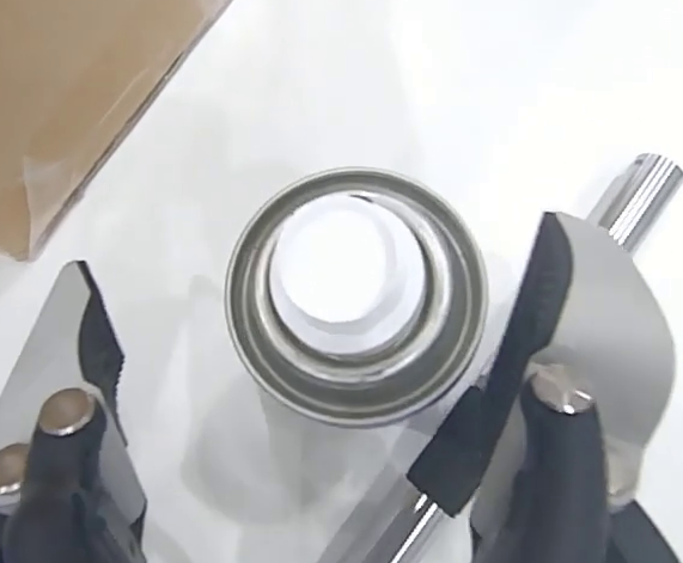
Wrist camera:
Between the shiny metal rod located at (633, 200) and the point at (254, 147), the object deeper in the scene is the point at (254, 147).
The camera depth at the point at (148, 447) is 185 mm.
A straight line from the shiny metal rod located at (633, 200) to the point at (181, 404) would be 155 mm long.
From the viewpoint of this photo, the point at (650, 249) is 183 mm away.
The point at (318, 166) lies at roughly 198 mm from the camera.
From the lens, the point at (343, 10) is about 209 mm away.
